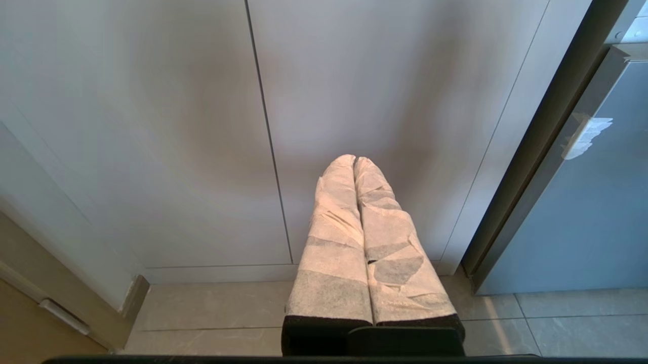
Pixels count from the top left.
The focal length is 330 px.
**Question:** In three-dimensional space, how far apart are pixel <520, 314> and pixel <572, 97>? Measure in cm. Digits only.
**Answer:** 71.5

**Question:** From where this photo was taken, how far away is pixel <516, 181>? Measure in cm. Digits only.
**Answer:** 78.3

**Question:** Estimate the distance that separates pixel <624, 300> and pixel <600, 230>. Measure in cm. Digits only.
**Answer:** 44.1

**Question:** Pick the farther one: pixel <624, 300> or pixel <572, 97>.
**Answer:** pixel <624, 300>

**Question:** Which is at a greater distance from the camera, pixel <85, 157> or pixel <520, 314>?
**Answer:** pixel <520, 314>

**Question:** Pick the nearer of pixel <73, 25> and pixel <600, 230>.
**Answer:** pixel <73, 25>

